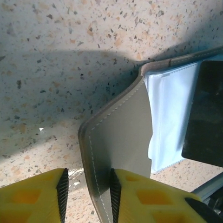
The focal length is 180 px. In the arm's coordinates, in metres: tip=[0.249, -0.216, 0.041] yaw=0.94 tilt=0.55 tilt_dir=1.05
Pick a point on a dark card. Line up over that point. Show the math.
Dark card: at (212, 111)
Spot straight below the gripper: (89, 177)
Error right in the image ≈ 0.107 m
Error up in the image ≈ 0.013 m
Image right, in the arm's axes = (cos(yaw), sin(yaw)) = (cos(0.94), sin(0.94)) = (0.590, 0.808)
Image up, in the arm's axes = (-sin(yaw), cos(yaw)) = (-0.808, 0.590)
Move = error right × image right + error up × image up = 0.107 × (0.590, 0.808) + 0.013 × (-0.808, 0.590) = (0.053, 0.094) m
New position = tip + move = (0.249, -0.216) + (0.053, 0.094) = (0.302, -0.122) m
Length of the move = √(0.053² + 0.094²) = 0.108 m
Already lined up (within 0.02 m)? 0.108 ≥ 0.02, so no
